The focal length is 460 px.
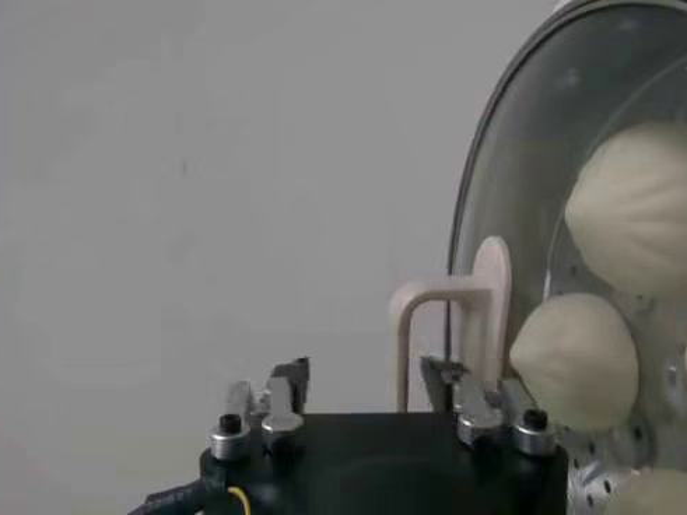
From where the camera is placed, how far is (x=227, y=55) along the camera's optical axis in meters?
0.469

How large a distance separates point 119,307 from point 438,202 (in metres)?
0.354

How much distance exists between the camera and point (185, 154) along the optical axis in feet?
1.559

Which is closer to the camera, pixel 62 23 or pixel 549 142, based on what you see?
pixel 549 142

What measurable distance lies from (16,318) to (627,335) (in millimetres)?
557

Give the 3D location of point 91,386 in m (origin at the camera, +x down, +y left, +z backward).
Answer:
(0.139, 0.271, -0.489)

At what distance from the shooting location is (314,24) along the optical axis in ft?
1.542

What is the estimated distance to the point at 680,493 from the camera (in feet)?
0.578

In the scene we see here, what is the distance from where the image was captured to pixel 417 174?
0.479m

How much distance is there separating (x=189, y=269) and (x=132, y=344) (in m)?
0.103

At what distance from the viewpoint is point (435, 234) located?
1.580 ft

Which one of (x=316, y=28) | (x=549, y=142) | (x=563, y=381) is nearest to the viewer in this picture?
(x=563, y=381)

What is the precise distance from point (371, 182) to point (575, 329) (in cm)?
28.0

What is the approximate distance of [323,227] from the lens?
0.480m

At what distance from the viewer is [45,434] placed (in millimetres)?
492

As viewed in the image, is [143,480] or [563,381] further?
[143,480]

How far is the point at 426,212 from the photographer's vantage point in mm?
481

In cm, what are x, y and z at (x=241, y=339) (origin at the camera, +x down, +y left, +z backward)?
(8.6, 10.8, -48.5)

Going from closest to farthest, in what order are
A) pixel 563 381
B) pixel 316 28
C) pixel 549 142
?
pixel 563 381, pixel 549 142, pixel 316 28

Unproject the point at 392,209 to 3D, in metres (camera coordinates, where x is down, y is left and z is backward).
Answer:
(-0.050, -0.051, -0.481)

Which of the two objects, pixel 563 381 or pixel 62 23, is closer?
pixel 563 381

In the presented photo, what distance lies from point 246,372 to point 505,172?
335mm

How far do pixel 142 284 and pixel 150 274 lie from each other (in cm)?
1.4
